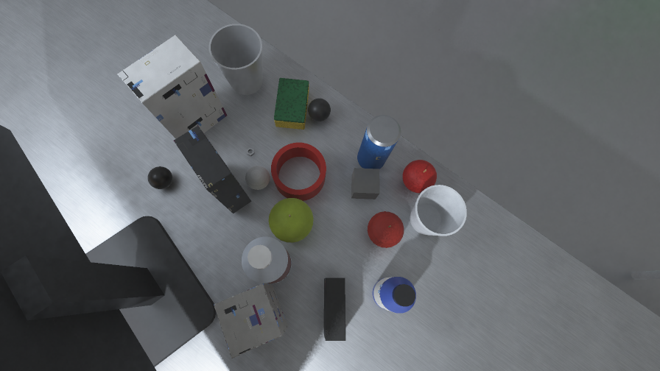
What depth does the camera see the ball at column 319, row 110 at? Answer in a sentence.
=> I'd estimate 67.0 cm.
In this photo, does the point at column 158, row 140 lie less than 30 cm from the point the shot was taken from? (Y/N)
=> N
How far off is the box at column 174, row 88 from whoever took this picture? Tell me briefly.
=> Around 53.8 cm.
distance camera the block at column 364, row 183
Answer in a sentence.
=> The camera is 63.4 cm from the block at column 364, row 183.
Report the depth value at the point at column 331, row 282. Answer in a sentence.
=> I'd say 55.4 cm.
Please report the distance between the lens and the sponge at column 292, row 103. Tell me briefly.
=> 67.6 cm.
